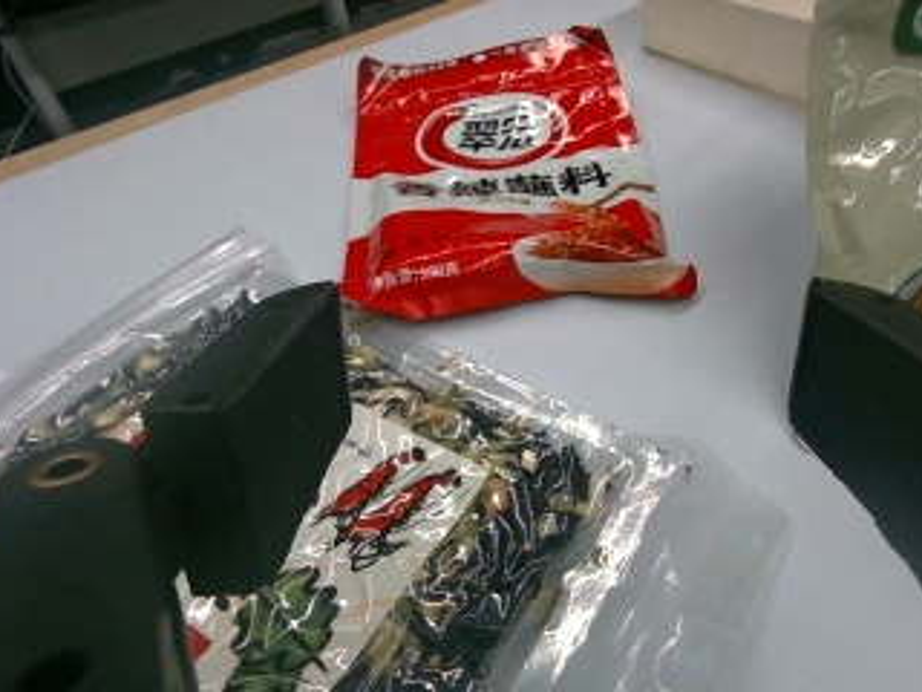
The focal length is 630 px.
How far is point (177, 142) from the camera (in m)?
0.38
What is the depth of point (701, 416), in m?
0.23
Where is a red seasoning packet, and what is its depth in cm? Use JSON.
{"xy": [505, 214], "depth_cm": 28.9}
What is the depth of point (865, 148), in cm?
21.2
